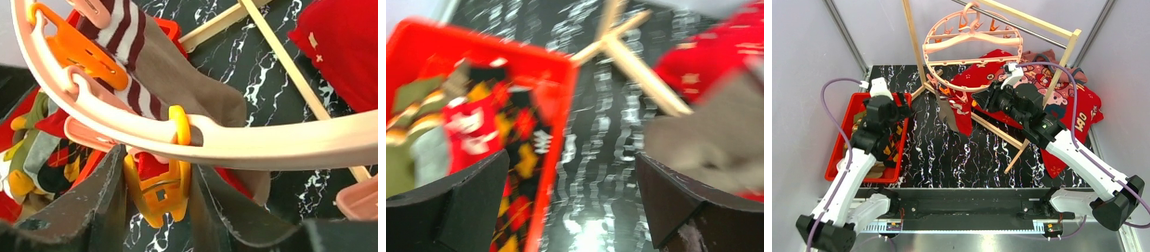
Q1. Determine the axial distance between the fingertips and the orange clip at (82, 59). A rough figure will do. Tell me briefly.
A1. About 0.05 metres.

Q2. how much do we shift the wrist sideways to center the fingers on the orange clip at (82, 59)
A rough figure will do. Tell me briefly.
A2. Probably 0.04 metres left.

